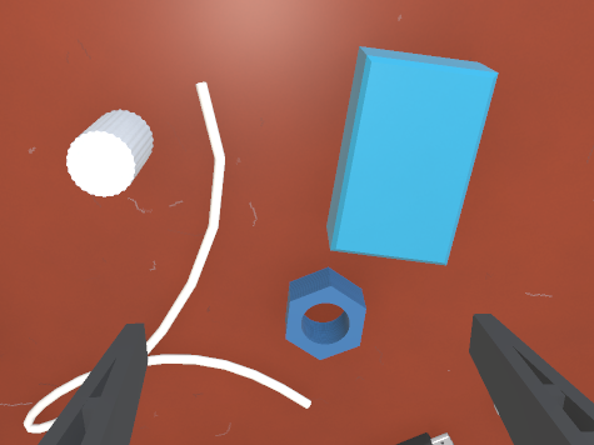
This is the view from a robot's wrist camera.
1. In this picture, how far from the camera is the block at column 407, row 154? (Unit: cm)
17.7
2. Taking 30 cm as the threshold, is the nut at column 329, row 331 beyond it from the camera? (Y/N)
N
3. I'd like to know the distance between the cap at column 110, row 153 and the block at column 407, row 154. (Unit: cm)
8.5
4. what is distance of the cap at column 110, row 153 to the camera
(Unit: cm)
17.0
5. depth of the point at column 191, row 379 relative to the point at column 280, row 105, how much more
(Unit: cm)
4.2
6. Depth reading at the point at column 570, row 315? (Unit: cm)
22.5
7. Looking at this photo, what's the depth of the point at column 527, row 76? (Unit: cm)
19.0
